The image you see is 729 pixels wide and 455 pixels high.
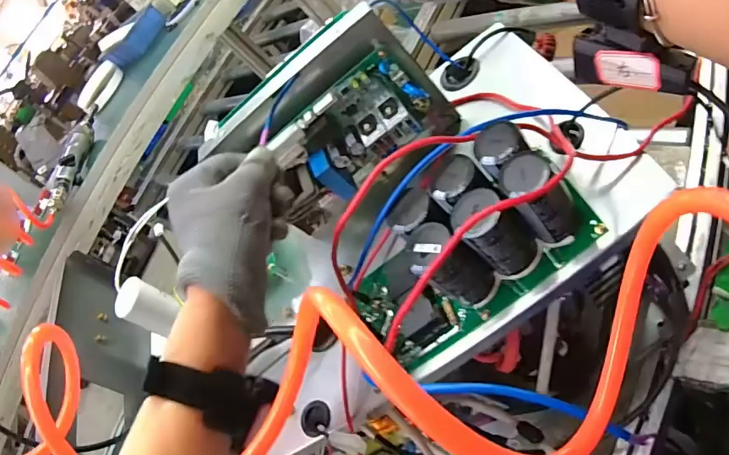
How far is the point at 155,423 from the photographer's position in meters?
0.247

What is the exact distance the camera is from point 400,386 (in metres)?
0.133

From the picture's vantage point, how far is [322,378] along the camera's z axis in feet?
1.310

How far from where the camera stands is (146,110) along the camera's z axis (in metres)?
0.719

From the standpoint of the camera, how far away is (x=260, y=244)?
312mm

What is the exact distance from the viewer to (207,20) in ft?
2.524

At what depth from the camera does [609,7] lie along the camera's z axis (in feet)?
0.680

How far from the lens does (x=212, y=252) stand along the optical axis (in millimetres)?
289

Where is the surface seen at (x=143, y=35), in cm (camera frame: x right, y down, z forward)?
(-40.3, -33.6, 83.2)

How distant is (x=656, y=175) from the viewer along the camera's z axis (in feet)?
1.018
